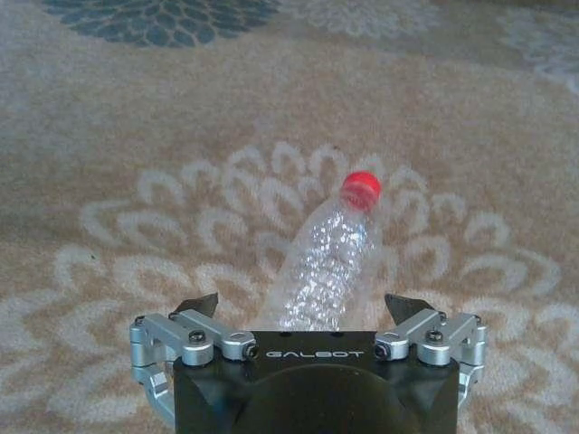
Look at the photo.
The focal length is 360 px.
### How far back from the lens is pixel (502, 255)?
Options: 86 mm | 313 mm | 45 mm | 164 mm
313 mm

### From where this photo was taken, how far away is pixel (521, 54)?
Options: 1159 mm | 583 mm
583 mm

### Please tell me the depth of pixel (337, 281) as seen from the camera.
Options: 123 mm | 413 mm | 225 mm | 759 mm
225 mm

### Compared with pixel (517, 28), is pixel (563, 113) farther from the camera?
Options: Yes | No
No

